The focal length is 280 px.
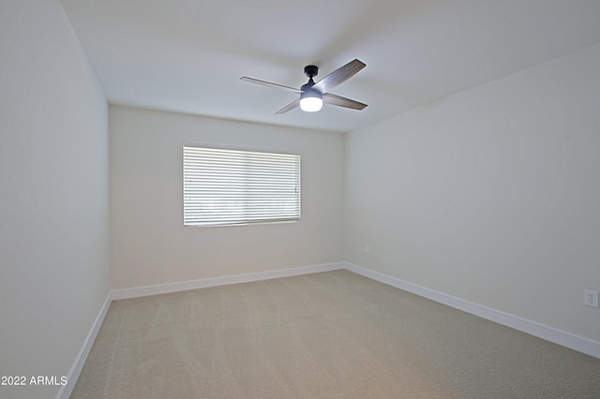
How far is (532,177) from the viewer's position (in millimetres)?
2584

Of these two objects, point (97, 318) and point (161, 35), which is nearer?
point (161, 35)

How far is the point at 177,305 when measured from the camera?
3.28 metres

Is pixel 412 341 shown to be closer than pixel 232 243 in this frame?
Yes

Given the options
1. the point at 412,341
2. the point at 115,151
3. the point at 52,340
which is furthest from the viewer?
the point at 115,151

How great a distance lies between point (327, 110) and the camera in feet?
12.1

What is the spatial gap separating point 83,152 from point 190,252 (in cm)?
202

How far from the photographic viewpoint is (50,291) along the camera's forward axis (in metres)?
1.52

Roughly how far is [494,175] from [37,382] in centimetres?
374

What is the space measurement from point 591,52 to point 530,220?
1.42 metres

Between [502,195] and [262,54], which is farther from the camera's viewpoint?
[502,195]

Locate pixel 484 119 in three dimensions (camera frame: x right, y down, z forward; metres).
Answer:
(1.93, -0.84, 2.95)

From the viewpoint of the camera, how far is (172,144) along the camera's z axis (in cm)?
383

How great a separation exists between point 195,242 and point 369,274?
2689 mm

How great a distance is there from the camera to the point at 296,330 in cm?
266

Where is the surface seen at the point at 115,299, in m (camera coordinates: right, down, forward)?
(-2.28, 1.24, 3.48)

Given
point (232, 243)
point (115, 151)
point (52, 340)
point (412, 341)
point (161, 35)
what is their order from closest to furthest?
point (52, 340) → point (161, 35) → point (412, 341) → point (115, 151) → point (232, 243)

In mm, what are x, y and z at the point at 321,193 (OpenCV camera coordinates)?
(367, -106, 4887)

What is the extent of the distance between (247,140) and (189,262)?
195 centimetres

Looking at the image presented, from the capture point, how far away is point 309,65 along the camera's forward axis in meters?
2.45

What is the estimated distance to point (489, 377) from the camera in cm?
193

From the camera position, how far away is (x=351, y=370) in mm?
2025

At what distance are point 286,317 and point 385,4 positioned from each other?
280cm
